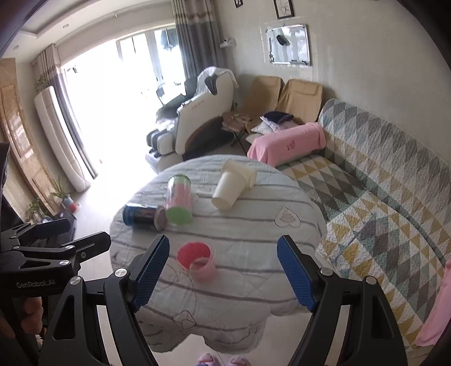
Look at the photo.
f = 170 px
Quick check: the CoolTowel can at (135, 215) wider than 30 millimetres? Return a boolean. True
